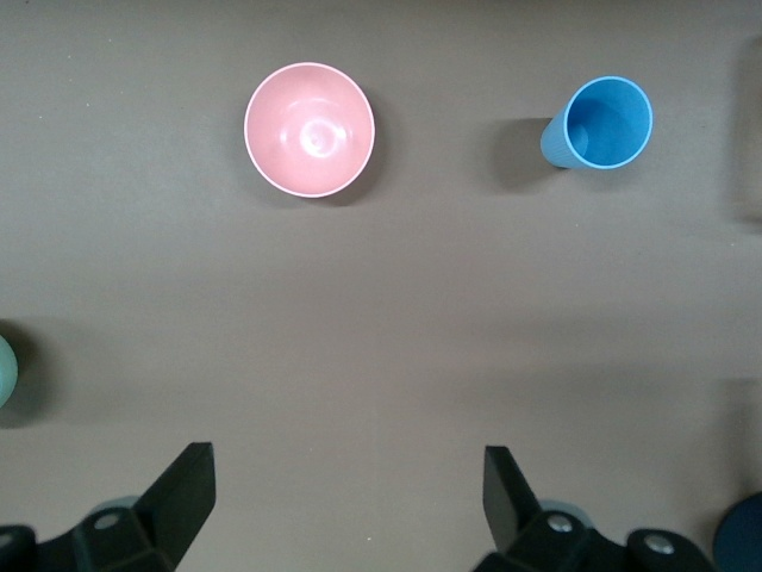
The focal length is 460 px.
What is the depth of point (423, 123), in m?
0.528
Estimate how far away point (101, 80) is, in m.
0.522
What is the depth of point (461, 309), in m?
0.558
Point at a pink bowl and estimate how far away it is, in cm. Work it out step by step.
Pixel: (307, 125)
Opposite edges: (262, 82), (356, 177)
Span in pixels = sqrt((356 - 262)**2 + (177 - 82)**2) = 134 px
Physical span ~ 13.6 cm
Depth = focal length * physical span / span in pixels = 460 * 13.6 / 134 = 46.7 cm
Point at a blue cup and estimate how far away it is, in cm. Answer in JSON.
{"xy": [601, 130], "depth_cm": 50.1}
